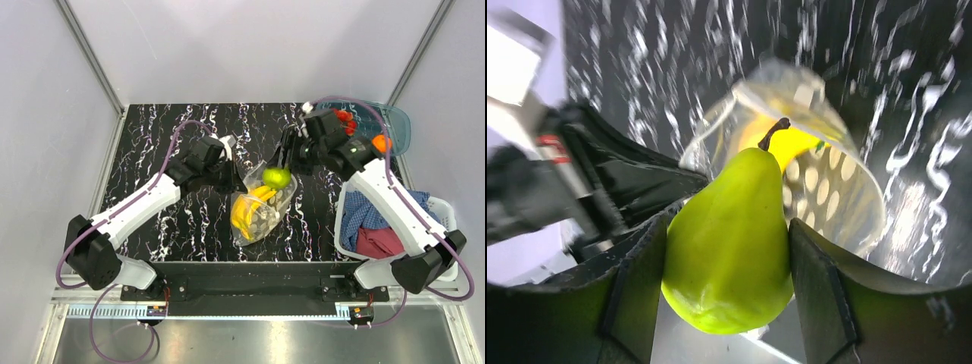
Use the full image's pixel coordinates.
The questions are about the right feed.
Depth of the spot at pixel column 926, row 44 minus depth of the spot at pixel column 725, row 316?
17.9 cm
Which object lies further away from the lens, the green pear at column 729, row 243 or the spot at pixel column 880, row 337?
the green pear at column 729, row 243
how far between the spot at pixel column 649, row 168 and the spot at pixel column 880, row 337
19.6 cm
Please report the distance between the lens and the spot at pixel column 900, row 56.
31.3 cm
Check which of the spot at pixel column 824, row 195 and the spot at pixel column 649, row 168 is farther from the camera.
the spot at pixel column 824, row 195
